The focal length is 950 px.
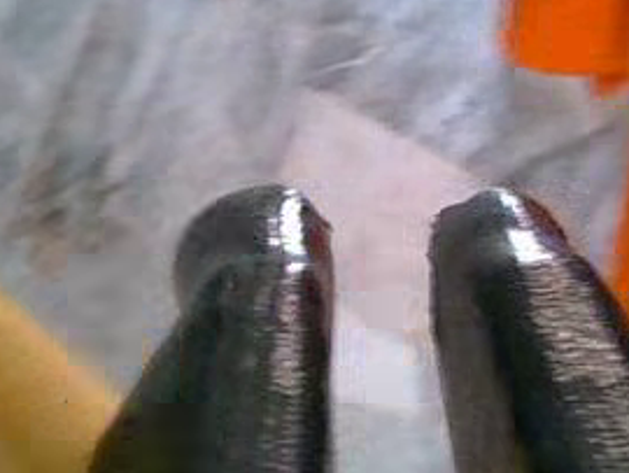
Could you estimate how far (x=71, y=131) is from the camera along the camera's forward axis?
1121 millimetres

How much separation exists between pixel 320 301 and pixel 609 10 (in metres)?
0.375

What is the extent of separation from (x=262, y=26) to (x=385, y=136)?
0.257 m

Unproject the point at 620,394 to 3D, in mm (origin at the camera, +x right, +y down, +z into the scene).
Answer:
(21, 11, 63)

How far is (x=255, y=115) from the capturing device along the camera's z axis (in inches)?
42.90

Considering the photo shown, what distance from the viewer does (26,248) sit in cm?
102.3

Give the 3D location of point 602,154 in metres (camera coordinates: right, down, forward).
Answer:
(0.305, -0.086, 0.974)

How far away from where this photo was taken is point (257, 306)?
75 mm

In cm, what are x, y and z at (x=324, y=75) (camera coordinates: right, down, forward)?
(1.4, -19.1, 110.9)

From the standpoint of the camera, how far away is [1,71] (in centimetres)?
120.8

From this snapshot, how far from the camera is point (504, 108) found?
103.3 cm

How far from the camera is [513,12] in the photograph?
1.420 ft

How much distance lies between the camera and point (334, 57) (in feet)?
3.704

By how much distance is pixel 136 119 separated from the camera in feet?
3.659
